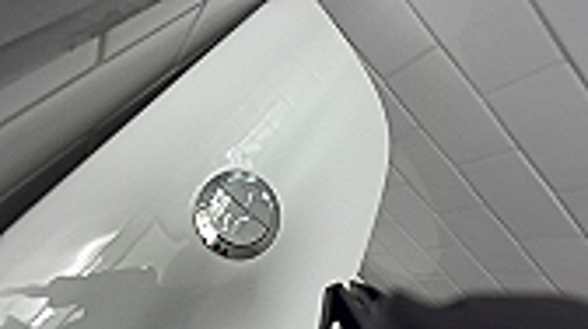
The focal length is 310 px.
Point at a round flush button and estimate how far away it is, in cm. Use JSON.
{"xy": [236, 211], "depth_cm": 21.1}
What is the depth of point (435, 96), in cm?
36.5
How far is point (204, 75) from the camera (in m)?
0.23
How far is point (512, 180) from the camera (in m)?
0.38
